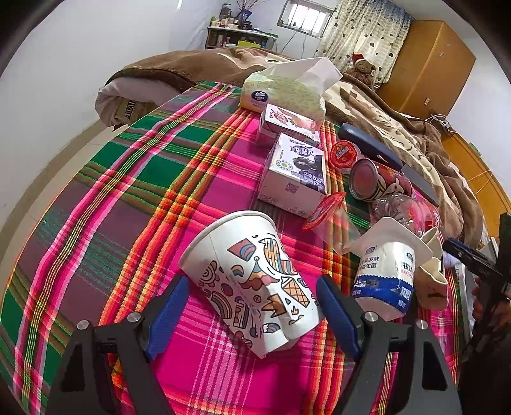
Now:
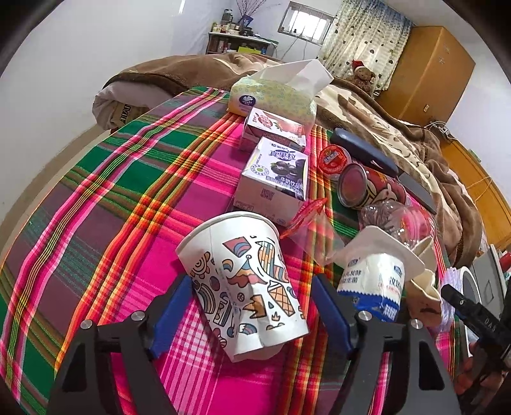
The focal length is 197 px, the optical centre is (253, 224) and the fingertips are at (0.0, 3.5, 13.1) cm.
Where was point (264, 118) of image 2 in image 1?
[279, 114]
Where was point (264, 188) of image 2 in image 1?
[289, 183]
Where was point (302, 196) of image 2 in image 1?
[324, 190]
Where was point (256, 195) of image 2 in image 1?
[281, 189]
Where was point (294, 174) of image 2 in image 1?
[314, 169]
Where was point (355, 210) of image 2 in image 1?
[367, 202]
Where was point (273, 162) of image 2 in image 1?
[294, 157]
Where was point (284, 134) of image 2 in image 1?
[299, 130]
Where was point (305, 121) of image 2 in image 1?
[316, 117]
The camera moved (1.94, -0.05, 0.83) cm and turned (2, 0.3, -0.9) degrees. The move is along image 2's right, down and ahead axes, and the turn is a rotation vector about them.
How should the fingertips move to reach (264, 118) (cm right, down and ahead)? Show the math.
Same point in image 1: (279, 114)
Lens distortion: too large to triangulate
Estimated depth ≈ 20.5 cm
Right of the camera ≈ 1.3 cm
Down from the camera ≈ -12.3 cm
From the fingertips = (right, down, depth) - fingertips = (1.3, -12.3, 20.5) - (0.0, 3.5, 13.1) = (1.3, -15.8, 7.4) cm
Would closing now pinch that exact spot? no
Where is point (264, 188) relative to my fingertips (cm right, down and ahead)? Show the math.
Same point in image 1: (289, 183)
Lens distortion: small
Corrected for the turn = (289, 183) rotated by (-2, -0.3, 0.9) degrees = (288, 191)
Parallax in x = 288 - 264 = 24 px
Pixels from centre = 288 - 253 = 35 px
Depth = (focal length * move right - pixels from centre * move ahead) / parallax = (197 * 1.94 - 35 * 0.83) / 24 = (382.18 - 29.05) / 24 = 353.13 / 24 = 14.7 cm
Right of the camera = (x - centre x) * depth / focal length = (264 - 253) * 14.7 / 197 = 0.8 cm
Down from the camera = (y - centre y) * depth / focal length = (188 - 224) * 14.7 / 197 = -2.7 cm
From the fingertips = (right, down, depth) - fingertips = (0.8, -2.7, 14.7) - (0.0, 3.5, 13.1) = (0.8, -6.2, 1.6) cm
Would closing now pinch that exact spot? no
